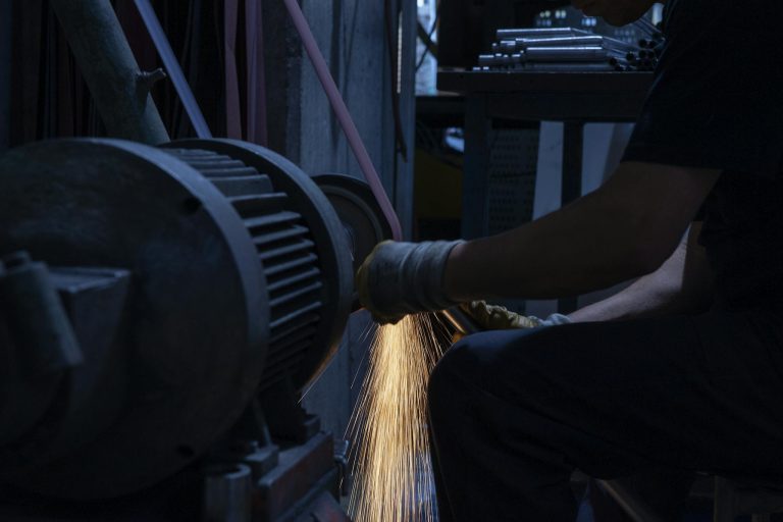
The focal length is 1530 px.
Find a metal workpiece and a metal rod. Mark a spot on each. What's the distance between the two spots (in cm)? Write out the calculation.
Metal workpiece: at (574, 43), depth ~ 387.9 cm
Metal rod: at (570, 54), depth ~ 379.8 cm
Gap across the image ~ 4.4 cm
Depth gap = 387.9 - 379.8 = 8.1 cm
Straight-line distance = sqrt(gap across the image**2 + depth gap**2) = sqrt(4.4**2 + 8.1**2) = 9.2 cm
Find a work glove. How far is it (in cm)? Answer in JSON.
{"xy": [507, 317], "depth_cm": 297.4}
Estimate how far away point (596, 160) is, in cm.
528.8
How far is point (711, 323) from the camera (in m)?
2.611
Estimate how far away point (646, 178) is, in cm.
251.1
